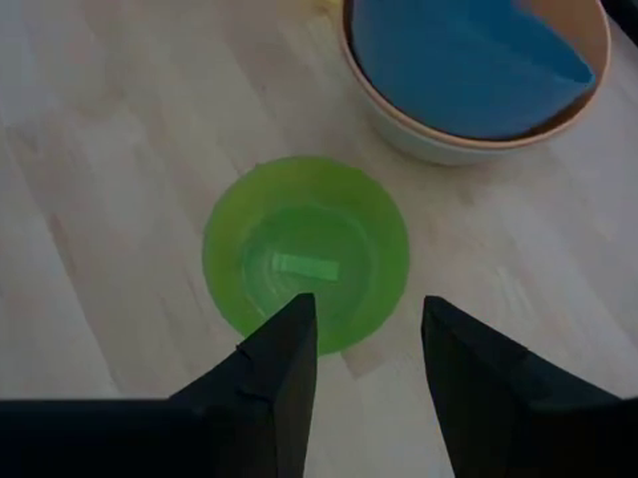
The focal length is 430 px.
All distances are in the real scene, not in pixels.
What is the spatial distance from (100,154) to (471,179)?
0.27 m

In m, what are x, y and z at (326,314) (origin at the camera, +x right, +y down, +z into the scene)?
(0.005, 0.048, 0.275)

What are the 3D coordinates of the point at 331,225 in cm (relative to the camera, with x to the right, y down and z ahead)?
(0.9, -0.9, 29.5)

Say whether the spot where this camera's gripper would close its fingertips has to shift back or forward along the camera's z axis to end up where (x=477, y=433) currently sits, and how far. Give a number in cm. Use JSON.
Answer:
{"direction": "back", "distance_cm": 3.7}

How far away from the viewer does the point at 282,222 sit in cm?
29.3

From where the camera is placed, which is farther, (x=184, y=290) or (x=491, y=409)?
(x=184, y=290)

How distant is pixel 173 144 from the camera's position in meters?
0.31

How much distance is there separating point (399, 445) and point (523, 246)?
0.16m

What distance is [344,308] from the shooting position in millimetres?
277

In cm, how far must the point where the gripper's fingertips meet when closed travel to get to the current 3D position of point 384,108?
17.4

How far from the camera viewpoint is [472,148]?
0.808 feet

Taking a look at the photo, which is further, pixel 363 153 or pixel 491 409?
pixel 363 153

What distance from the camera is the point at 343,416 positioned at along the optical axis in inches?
10.23

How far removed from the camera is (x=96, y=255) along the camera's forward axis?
0.935 feet

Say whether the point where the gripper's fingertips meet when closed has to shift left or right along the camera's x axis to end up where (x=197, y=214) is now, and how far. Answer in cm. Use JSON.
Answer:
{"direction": "left", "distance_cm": 9.5}

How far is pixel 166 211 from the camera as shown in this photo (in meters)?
0.30

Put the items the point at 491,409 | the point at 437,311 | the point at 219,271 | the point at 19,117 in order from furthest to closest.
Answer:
the point at 19,117 → the point at 219,271 → the point at 437,311 → the point at 491,409

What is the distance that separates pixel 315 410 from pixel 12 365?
18.6 centimetres

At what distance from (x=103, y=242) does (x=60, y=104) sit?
11.7 cm

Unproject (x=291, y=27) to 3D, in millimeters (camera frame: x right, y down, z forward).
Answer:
(-22, -172, 349)

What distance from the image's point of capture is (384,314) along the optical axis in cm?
27.4

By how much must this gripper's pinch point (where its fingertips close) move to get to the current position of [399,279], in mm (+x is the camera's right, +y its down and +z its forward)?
(41, 7, 171)

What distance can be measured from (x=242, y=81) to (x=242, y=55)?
0.97 inches

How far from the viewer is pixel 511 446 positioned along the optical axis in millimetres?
61

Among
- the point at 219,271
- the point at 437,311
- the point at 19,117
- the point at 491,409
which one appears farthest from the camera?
the point at 19,117

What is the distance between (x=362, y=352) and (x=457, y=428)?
0.20 m
